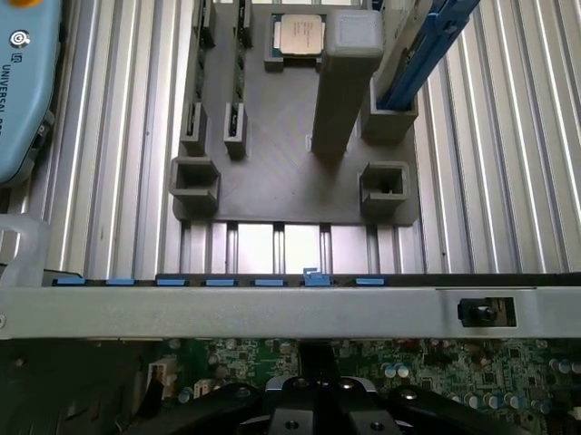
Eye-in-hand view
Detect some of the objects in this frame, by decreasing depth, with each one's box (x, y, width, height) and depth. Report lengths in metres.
cpu processor chip: [275, 14, 49, 42]; 0.324 m
blue plastic part: [0, 0, 62, 185]; 0.295 m
green circuit board: [162, 339, 419, 95]; 0.256 m
blue plastic part: [378, 0, 101, 111]; 0.193 m
gray rectangular post: [311, 10, 72, 146]; 0.178 m
blue plastic part: [303, 268, 28, 18]; 0.156 m
translucent plastic part: [0, 215, 50, 72]; 0.155 m
silver metal bar: [0, 286, 581, 53]; 0.121 m

